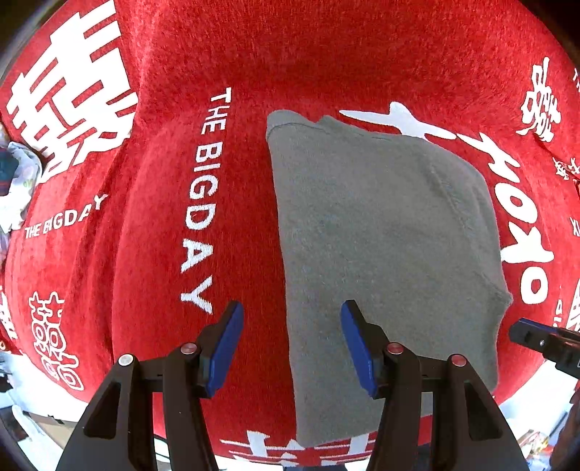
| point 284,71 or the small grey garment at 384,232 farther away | point 284,71 |
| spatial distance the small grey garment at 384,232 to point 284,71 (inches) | 9.4 |
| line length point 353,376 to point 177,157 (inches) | 11.6 |
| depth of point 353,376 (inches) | 5.0 |
